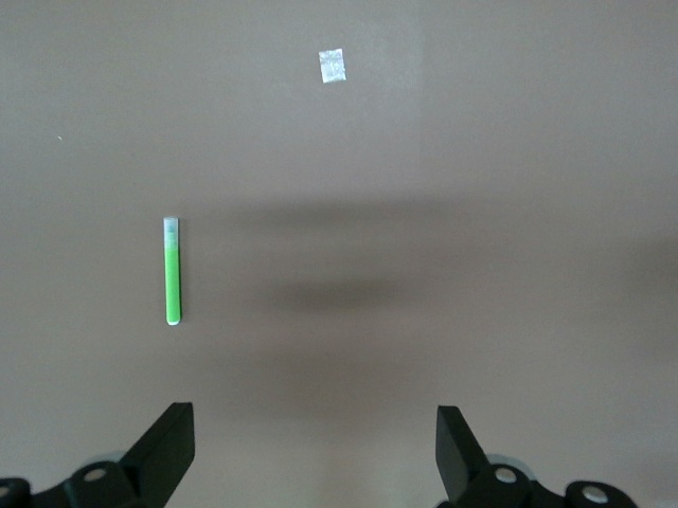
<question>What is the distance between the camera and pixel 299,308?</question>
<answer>495mm</answer>
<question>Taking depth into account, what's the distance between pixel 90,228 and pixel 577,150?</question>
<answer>548mm</answer>
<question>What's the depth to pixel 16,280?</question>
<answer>489mm</answer>
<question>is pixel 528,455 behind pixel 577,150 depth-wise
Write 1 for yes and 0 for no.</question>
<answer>1</answer>
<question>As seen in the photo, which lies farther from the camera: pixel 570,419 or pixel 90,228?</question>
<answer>Pixel 570,419</answer>
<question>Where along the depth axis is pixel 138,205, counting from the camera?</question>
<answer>459mm</answer>
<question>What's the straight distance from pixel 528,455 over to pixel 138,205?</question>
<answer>595mm</answer>
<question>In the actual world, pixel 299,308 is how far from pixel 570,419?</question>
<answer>389mm</answer>
